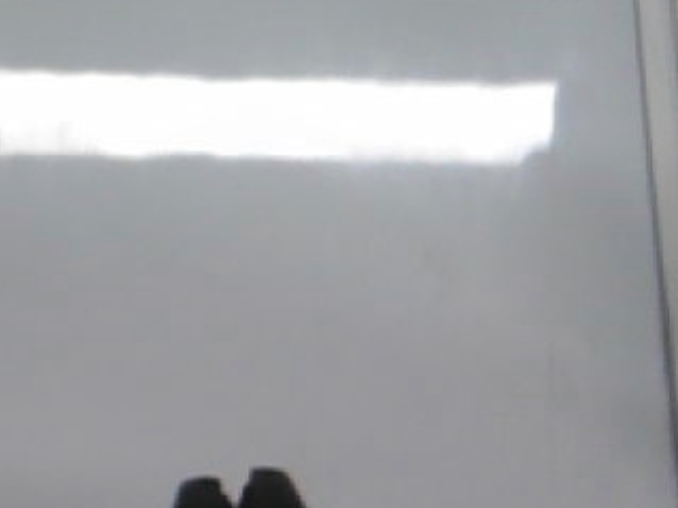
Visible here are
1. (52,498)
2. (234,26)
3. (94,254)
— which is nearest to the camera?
(52,498)

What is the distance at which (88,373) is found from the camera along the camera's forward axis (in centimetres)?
24.4

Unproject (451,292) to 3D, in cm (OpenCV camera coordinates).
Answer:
(2.8, 1.0, 26.5)

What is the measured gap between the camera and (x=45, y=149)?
26.2 cm

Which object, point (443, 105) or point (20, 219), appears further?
point (443, 105)

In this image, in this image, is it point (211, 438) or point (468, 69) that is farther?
point (468, 69)

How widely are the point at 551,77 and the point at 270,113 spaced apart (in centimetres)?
7.9

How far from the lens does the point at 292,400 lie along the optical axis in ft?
0.817

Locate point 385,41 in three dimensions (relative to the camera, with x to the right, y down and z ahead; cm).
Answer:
(1.3, -5.8, 28.9)

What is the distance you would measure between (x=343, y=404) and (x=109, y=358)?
0.057 metres

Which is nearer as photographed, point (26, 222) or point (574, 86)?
point (26, 222)

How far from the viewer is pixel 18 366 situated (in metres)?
0.242

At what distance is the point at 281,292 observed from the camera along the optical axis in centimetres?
25.8

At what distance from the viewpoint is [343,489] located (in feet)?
0.798

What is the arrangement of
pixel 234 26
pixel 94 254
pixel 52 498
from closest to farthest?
pixel 52 498 < pixel 94 254 < pixel 234 26

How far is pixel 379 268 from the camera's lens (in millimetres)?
265

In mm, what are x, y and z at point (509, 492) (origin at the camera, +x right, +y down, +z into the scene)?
(40, 56, 249)

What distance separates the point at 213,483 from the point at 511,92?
20.1 centimetres

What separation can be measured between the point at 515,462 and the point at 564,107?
0.325ft

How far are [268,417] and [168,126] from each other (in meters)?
0.081

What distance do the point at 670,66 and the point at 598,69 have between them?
2.2 centimetres

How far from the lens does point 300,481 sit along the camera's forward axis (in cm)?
24.2

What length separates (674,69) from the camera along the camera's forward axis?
303 millimetres
